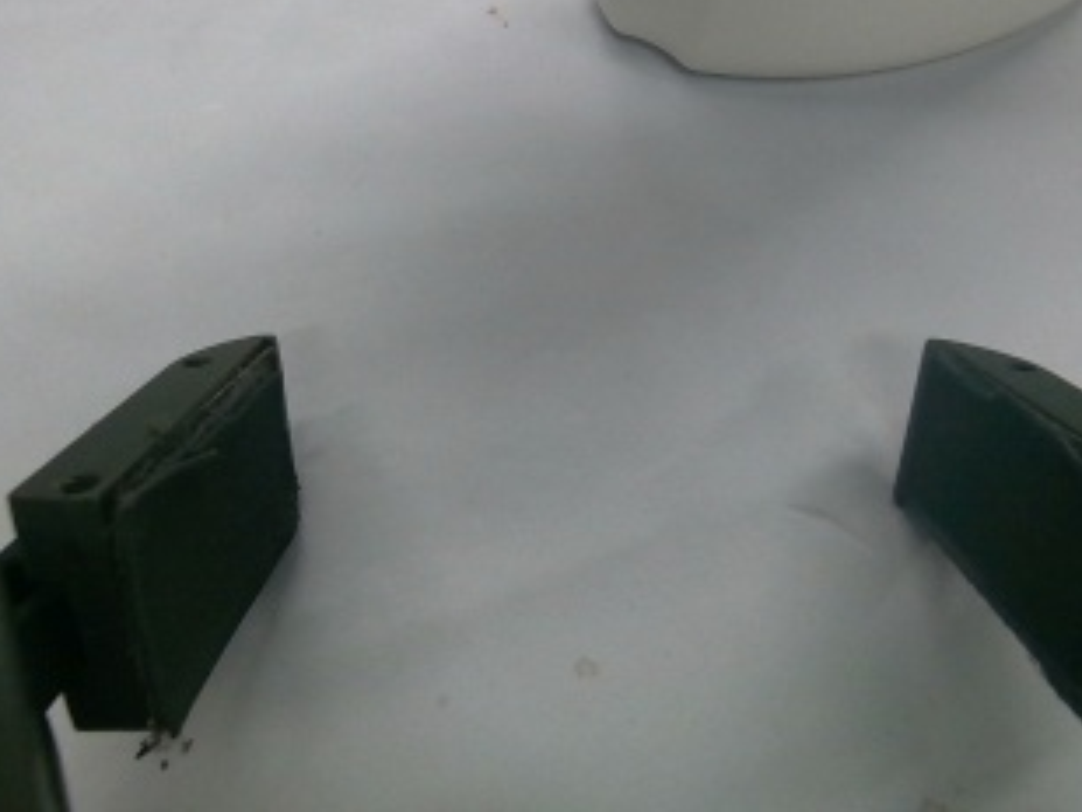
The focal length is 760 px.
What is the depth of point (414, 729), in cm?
9.2
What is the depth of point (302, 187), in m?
0.124
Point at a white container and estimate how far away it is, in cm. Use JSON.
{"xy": [842, 12], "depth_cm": 14.1}
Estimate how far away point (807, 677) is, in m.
0.094
